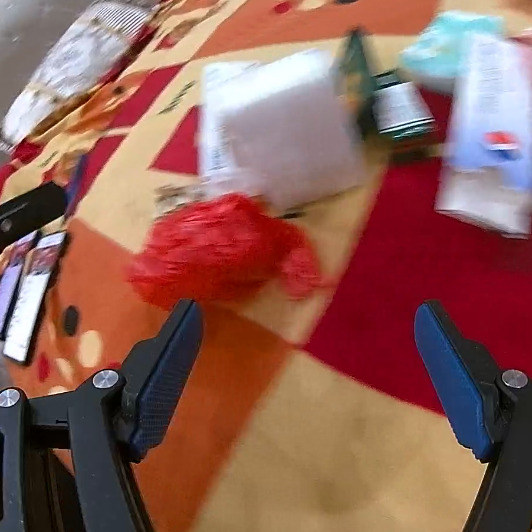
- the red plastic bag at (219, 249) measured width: 5.7cm
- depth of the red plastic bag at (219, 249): 17.6cm
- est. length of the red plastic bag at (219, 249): 9.4cm
